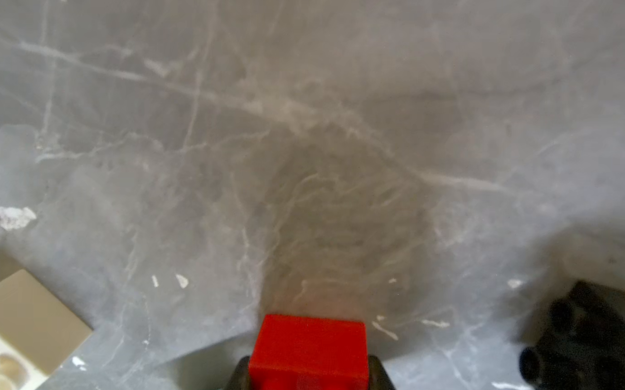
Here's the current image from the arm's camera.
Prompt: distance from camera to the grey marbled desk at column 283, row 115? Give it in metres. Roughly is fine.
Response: 0.08 metres from the camera.

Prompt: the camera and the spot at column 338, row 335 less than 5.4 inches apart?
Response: Yes.

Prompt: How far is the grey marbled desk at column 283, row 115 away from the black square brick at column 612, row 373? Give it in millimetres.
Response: Approximately 94 millimetres.

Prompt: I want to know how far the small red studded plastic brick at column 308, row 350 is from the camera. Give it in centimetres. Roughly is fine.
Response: The camera is 8 centimetres from the small red studded plastic brick at column 308, row 350.

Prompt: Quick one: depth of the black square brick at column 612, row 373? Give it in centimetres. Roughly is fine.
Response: About 7 centimetres.

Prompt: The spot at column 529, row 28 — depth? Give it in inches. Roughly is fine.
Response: About 3 inches.

